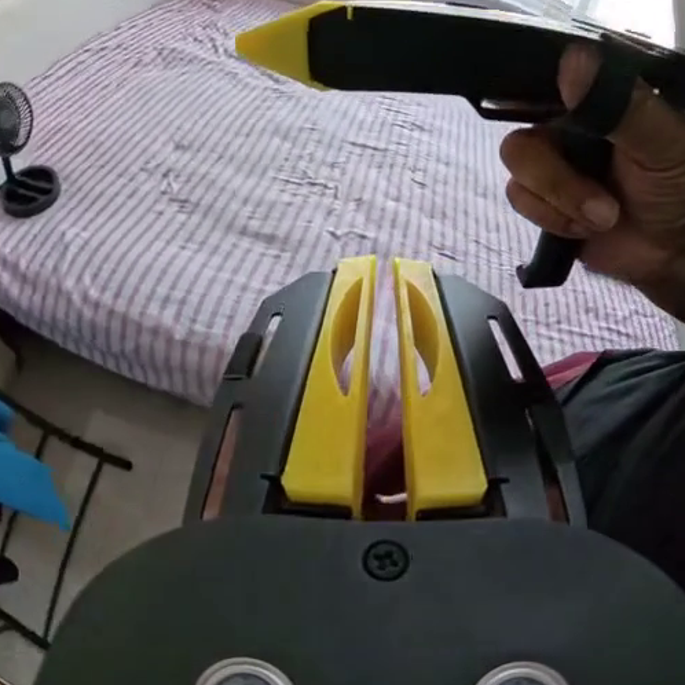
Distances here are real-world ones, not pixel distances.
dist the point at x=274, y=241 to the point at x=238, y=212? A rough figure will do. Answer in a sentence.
A straight line from the point at x=274, y=241 to the point at x=238, y=212 would be 15 centimeters long.

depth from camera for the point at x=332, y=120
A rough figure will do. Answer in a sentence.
The camera is separated from the point at x=332, y=120 by 142 centimeters.

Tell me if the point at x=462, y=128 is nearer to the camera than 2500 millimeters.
Yes.

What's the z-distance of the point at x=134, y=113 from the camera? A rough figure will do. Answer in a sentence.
The distance between the lens and the point at x=134, y=113 is 122 centimeters.

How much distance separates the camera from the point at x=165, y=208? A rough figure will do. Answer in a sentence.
The z-distance from the camera to the point at x=165, y=208 is 107 centimeters.

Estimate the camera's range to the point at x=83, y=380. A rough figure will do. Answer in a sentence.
In this image, the depth of the point at x=83, y=380 is roughly 119 centimeters.

